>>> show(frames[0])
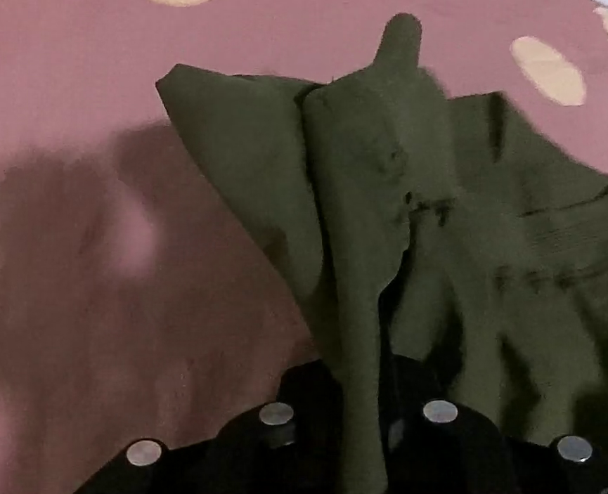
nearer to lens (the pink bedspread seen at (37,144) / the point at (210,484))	The point at (210,484)
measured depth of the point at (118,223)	22.2cm
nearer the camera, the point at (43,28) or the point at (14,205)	The point at (14,205)
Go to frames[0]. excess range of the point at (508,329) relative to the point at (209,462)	15.7cm
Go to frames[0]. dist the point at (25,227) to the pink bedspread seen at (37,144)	5.2cm
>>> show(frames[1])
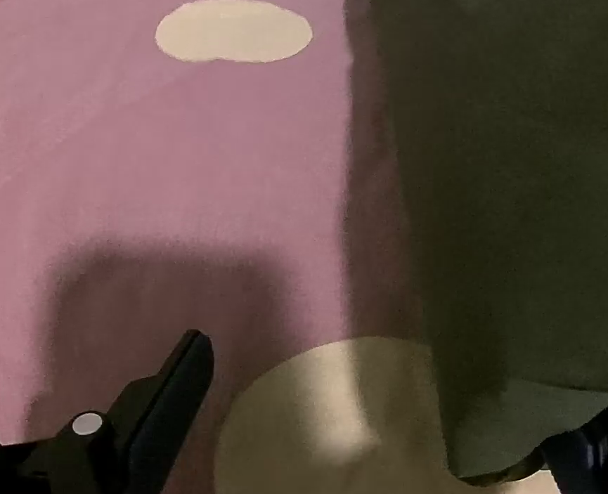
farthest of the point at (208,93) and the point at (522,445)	The point at (208,93)
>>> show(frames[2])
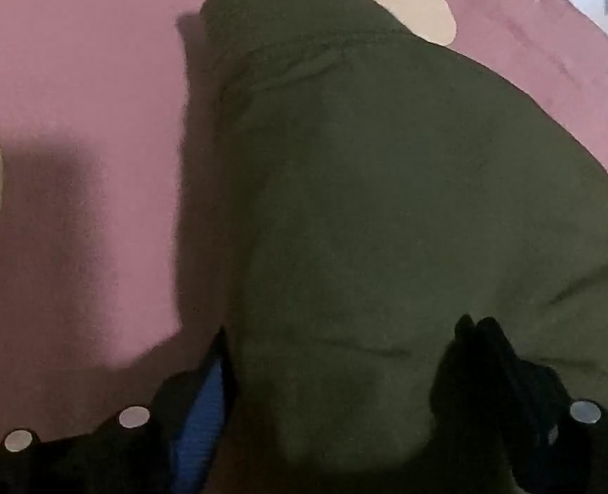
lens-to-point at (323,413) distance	8.8cm
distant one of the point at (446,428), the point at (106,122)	The point at (106,122)
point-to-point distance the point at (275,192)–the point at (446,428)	7.1cm
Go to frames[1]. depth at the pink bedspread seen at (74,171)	17.7cm
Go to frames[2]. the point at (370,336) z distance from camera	9.5cm
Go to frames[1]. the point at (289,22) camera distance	26.2cm
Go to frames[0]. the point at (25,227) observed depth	20.5cm
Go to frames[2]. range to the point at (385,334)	9.7cm
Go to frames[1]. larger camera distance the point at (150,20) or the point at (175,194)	The point at (150,20)
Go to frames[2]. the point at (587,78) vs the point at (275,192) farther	The point at (587,78)
